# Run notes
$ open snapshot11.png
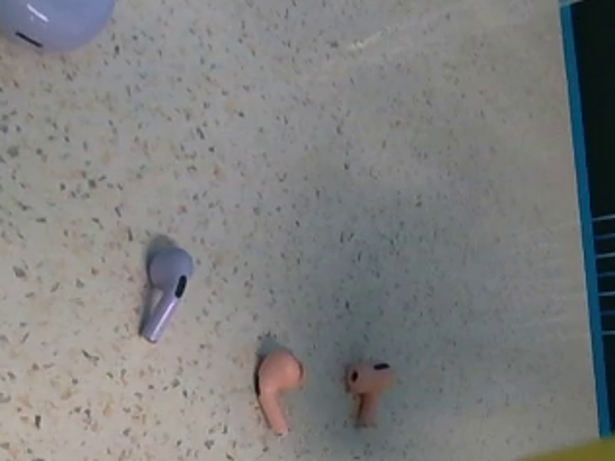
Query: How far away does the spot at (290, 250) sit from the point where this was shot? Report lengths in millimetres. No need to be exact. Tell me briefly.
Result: Looks like 320 mm.
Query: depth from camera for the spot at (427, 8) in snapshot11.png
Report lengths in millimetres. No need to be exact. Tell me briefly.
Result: It's about 480 mm away.
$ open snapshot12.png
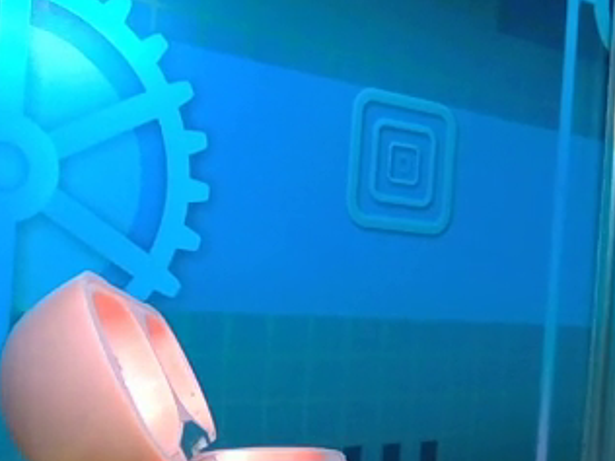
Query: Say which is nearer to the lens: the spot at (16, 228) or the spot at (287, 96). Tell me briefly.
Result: the spot at (16, 228)
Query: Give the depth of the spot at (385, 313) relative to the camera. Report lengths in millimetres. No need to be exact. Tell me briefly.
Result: 645 mm from the camera.
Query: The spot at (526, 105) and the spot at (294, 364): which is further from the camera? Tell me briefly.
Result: The spot at (526, 105) is more distant.
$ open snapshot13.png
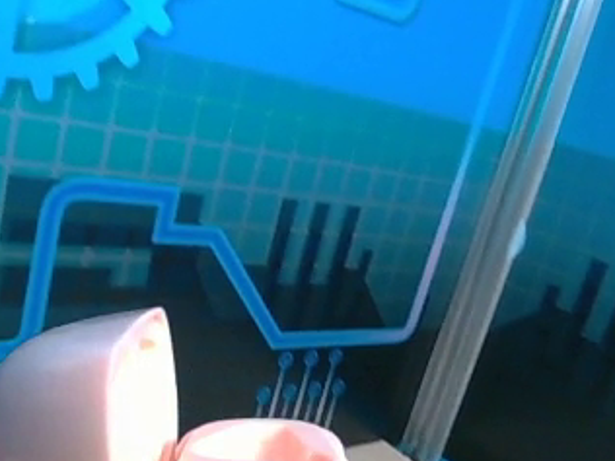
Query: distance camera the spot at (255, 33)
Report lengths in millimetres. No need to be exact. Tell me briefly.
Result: Maybe 639 mm.
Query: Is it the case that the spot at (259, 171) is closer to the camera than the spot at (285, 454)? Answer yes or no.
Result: No.
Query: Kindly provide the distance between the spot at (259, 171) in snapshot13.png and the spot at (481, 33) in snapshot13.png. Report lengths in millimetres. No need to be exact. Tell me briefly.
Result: They're about 302 mm apart.
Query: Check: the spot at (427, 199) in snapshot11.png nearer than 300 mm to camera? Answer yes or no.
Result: No.
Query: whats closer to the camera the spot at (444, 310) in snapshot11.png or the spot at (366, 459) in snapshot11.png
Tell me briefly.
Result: The spot at (366, 459) in snapshot11.png is nearer.
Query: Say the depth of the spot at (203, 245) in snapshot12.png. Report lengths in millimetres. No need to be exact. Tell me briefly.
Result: Estimated at 550 mm.
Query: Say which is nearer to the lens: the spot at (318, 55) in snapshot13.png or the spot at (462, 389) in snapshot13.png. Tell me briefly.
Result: Looks like the spot at (318, 55) in snapshot13.png.
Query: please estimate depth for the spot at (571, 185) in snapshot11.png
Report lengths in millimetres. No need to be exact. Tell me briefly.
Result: That's 682 mm.
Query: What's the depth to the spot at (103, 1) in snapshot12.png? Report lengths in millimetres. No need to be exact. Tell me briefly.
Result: Roughly 512 mm from the viewpoint.
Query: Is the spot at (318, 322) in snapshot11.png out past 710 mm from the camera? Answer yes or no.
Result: No.
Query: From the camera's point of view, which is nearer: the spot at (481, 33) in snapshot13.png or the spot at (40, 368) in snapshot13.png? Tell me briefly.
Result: The spot at (40, 368) in snapshot13.png is closer.
